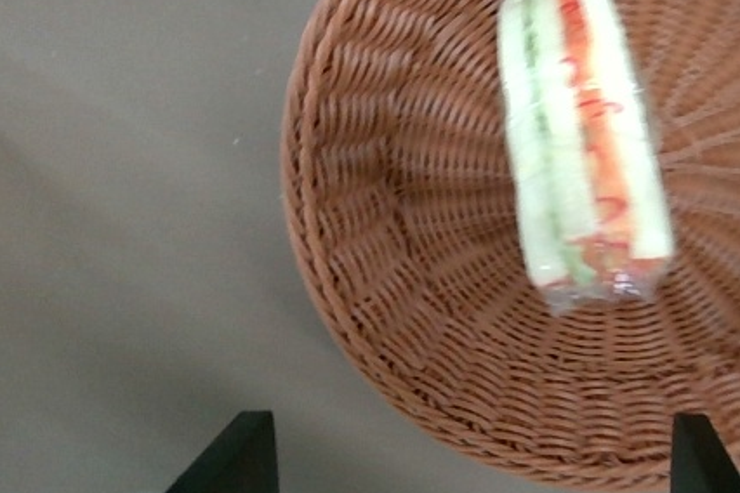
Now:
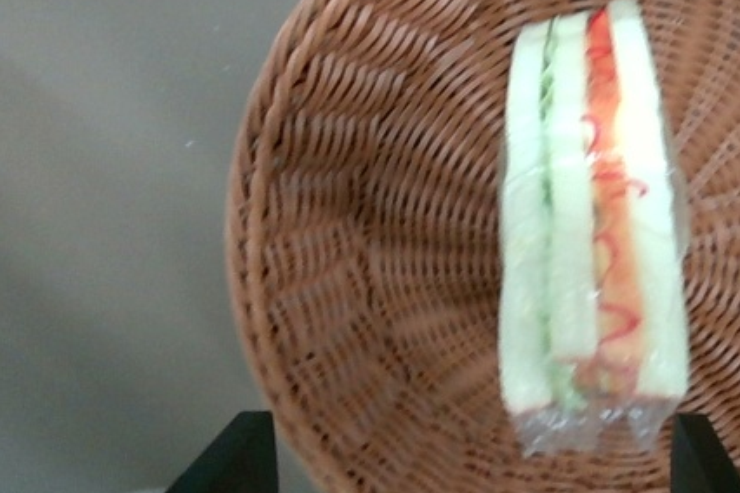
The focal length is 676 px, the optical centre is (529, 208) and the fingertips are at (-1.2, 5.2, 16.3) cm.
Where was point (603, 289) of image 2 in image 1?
[595, 186]
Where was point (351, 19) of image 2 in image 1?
[362, 11]
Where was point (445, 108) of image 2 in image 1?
[449, 76]
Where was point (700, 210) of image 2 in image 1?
[675, 129]
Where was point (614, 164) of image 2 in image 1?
[592, 91]
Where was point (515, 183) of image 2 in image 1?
[516, 118]
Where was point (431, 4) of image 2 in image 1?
out of view
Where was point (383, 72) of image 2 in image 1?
[392, 52]
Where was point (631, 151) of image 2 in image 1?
[605, 80]
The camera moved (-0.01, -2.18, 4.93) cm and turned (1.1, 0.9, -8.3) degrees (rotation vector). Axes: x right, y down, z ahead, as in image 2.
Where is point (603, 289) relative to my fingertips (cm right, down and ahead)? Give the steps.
Match in image 1: (595, 186)
Lens distortion: small
Without the rotation = (595, 186) rotated by (-1.1, -0.9, 8.3) degrees = (586, 208)
Parallax in y = 208 - 289 = -81 px
Pixels from centre = 208 - 208 = 0 px
Depth = (focal length × move down - pixels from centre × move ahead) / parallax = (676 × (-2.18) - 0 × 4.93) / (-81) = (-1473.68 - 0) / (-81) = -1473.68 / (-81) = 18.2 cm
Right of the camera = (x - centre x) × depth / focal length = (603 - 529) × 18.2 / 676 = 2.0 cm
Down from the camera = (y - centre y) × depth / focal length = (289 - 208) × 18.2 / 676 = 2.2 cm
From the fingertips = (right, down, depth) - fingertips = (2.0, 2.2, 18.2) - (-1.2, 5.2, 16.3) = (3.2, -3.0, 1.9) cm
Between the fingers? no
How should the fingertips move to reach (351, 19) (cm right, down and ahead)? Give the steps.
Match in image 1: (362, 11)
Lens distortion: small
Without the rotation = (362, 11) rotated by (-1.1, -0.9, 8.3) degrees = (381, 2)
Parallax in x = 381 - 351 = 30 px
Pixels from centre = 381 - 529 = -148 px
Depth = (focal length × move right - pixels from centre × move ahead) / parallax = (676 × (-0.01) - (-148) × 4.93) / 30 = (-6.76 - (-729.64)) / 30 = 722.88 / 30 = 24.1 cm
Right of the camera = (x - centre x) × depth / focal length = (351 - 529) × 24.1 / 676 = -6.3 cm
Down from the camera = (y - centre y) × depth / focal length = (19 - 208) × 24.1 / 676 = -6.7 cm
From the fingertips = (right, down, depth) - fingertips = (-6.3, -6.7, 24.1) - (-1.2, 5.2, 16.3) = (-5.1, -11.9, 7.8) cm
Between the fingers? no
